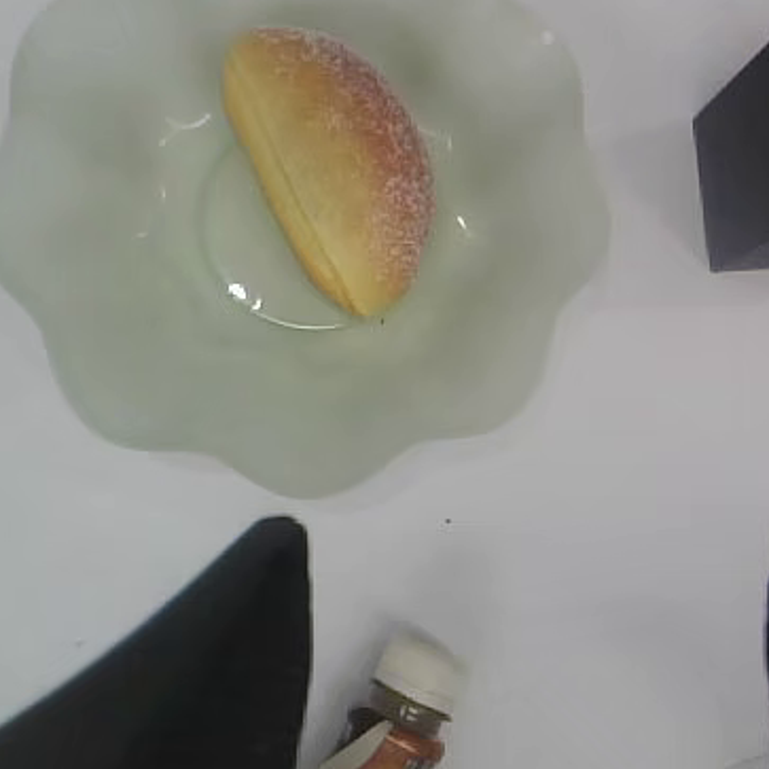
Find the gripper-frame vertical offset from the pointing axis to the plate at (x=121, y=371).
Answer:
down: 78 millimetres
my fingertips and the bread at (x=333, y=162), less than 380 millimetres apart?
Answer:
yes
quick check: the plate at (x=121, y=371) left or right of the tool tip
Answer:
left
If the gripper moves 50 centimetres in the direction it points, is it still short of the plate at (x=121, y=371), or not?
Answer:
no
